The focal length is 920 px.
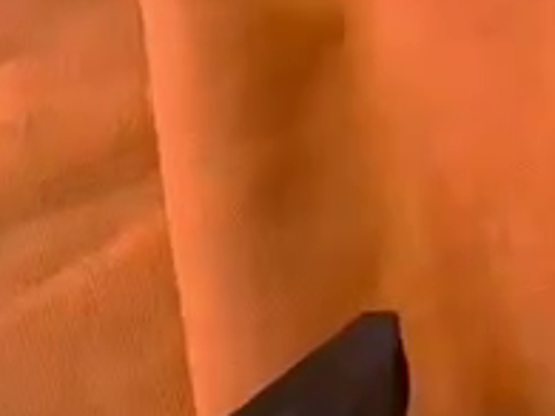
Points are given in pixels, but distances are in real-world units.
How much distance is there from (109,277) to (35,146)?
0.080 ft

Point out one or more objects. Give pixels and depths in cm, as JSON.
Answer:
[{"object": "raised ridge", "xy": [482, 249], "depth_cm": 13.4}]

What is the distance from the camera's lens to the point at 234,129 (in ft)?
0.480

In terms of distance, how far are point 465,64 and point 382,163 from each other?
2.1 centimetres

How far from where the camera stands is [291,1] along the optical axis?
0.158 metres

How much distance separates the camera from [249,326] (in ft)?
0.470

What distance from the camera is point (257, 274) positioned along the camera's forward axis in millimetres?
145

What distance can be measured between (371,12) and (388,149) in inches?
1.01

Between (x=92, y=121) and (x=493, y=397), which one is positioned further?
(x=92, y=121)

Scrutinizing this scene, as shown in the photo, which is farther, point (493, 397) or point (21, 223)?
point (21, 223)

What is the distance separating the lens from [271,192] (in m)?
0.143

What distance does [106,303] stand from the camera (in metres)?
0.154

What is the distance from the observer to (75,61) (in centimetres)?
16.3

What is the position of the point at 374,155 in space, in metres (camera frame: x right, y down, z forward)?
(0.016, -0.008, 0.147)

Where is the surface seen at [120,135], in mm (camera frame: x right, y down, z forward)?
(-25, -12, 157)

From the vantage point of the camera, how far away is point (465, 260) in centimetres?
13.5
